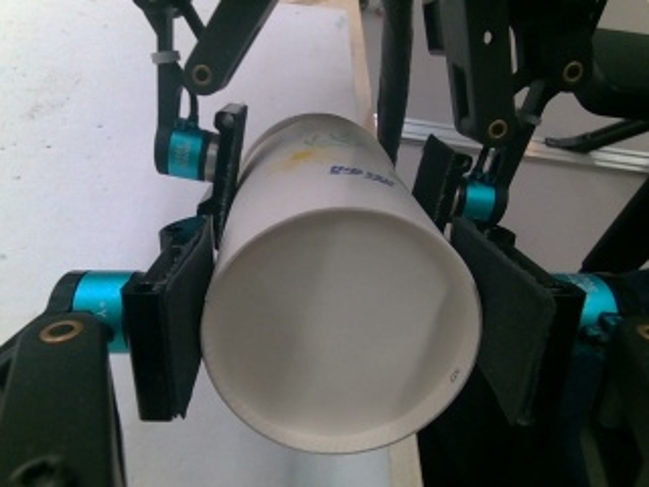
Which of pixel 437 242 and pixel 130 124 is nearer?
pixel 437 242

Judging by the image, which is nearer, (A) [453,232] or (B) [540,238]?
(A) [453,232]

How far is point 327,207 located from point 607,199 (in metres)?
1.305

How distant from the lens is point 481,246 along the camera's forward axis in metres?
0.096

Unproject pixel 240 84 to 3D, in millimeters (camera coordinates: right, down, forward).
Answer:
(-61, -115, 313)

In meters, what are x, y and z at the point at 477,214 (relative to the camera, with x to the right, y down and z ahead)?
(0.045, -0.009, 0.135)

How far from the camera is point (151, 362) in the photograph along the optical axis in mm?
74

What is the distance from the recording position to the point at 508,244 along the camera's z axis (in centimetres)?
9.5

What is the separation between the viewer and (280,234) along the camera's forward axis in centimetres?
7.6

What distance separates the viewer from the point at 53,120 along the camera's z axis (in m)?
0.269

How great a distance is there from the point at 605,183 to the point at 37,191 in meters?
1.312

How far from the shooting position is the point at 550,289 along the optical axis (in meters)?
0.077

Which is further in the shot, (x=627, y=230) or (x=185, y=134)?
(x=627, y=230)

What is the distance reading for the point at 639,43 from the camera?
0.331m

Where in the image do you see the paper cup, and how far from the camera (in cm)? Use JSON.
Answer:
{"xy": [339, 305], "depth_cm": 8.1}

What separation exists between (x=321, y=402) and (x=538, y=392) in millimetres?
39

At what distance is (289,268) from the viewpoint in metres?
0.078
